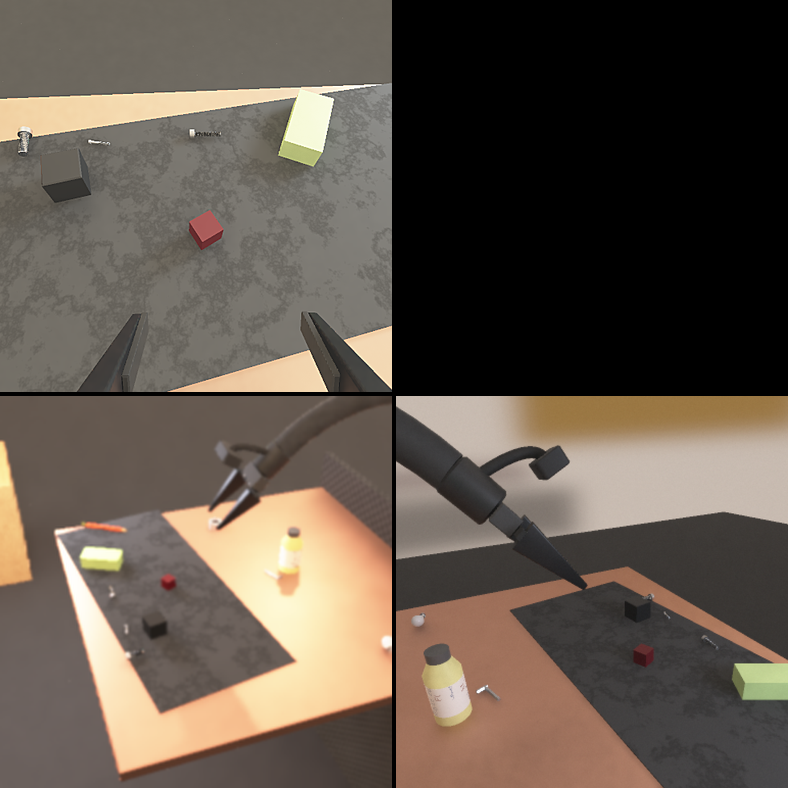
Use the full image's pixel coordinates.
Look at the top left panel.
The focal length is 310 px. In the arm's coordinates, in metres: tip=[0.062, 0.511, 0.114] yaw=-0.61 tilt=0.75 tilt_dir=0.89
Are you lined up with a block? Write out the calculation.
Block: pixel (206, 230)
Going straight down, the gripper lands at: (204, 344)
Gap right in the image ≈ 0.000 m
Gap up in the image ≈ 0.095 m
Image right, in the arm's axes = (cos(yaw), sin(yaw)) = (cos(-0.61), sin(-0.61)) = (0.820, -0.573)
Image up, in the arm's axes = (-sin(yaw), cos(yaw)) = (0.573, 0.820)
Move = gap right × image right + gap up × image up = 0.000 × (0.820, -0.573) + 0.095 × (0.573, 0.820) = (0.054, 0.078) m
New position = tip + move = (0.062, 0.511) + (0.054, 0.078) = (0.116, 0.589) m
Distance to move = √(0.054² + 0.078²) = 0.095 m
Lined up (within 0.02 m)? 0.095 ≥ 0.02, so no
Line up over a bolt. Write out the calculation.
Bolt: pixel (203, 133)
Going straight down, the gripper lands at: (204, 344)
Gap right in the image ≈ 0.001 m
Gap up in the image ≈ 0.226 m
Image right, in the arm's axes = (cos(yaw), sin(yaw)) = (cos(-0.61), sin(-0.61)) = (0.820, -0.573)
Image up, in the arm's axes = (-sin(yaw), cos(yaw)) = (0.573, 0.820)
Move = gap right × image right + gap up × image up = 0.001 × (0.820, -0.573) + 0.226 × (0.573, 0.820) = (0.130, 0.185) m
New position = tip + move = (0.062, 0.511) + (0.130, 0.185) = (0.192, 0.696) m
Distance to move = √(0.130² + 0.185²) = 0.226 m
Lined up before the move (within 0.02 m)? 0.226 ≥ 0.02, so no
